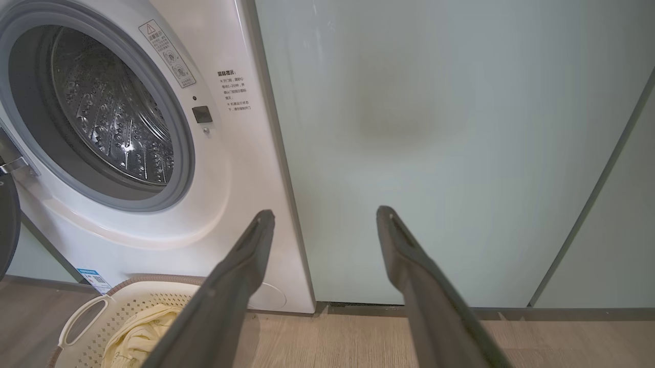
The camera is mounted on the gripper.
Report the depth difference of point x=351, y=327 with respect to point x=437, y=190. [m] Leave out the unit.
0.204
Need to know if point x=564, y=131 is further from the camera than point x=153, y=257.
No.
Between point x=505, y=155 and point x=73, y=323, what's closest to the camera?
point x=505, y=155
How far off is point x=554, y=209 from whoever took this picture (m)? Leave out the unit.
0.345
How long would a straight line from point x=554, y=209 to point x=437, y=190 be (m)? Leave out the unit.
0.175
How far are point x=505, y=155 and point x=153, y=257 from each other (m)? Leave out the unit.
0.637
